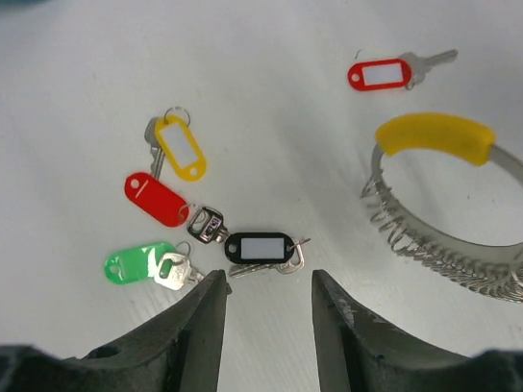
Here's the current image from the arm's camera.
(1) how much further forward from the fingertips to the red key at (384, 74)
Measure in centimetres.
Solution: Approximately 18.7 cm.
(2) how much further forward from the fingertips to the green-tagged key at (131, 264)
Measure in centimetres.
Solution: Approximately 6.2 cm.
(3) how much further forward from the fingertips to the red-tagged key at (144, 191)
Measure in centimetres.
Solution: Approximately 10.1 cm.
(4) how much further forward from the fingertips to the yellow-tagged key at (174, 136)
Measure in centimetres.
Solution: Approximately 13.3 cm.
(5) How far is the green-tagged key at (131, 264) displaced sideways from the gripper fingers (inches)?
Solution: Estimate: 3.6 in left.
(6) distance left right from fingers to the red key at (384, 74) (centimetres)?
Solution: 8.7 cm right to line up with the red key at (384, 74).
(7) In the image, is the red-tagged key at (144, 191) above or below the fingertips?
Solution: In the image, the red-tagged key at (144, 191) is above the fingertips.
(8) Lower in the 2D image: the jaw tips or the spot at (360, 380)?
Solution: The spot at (360, 380) is lower in the 2D image.
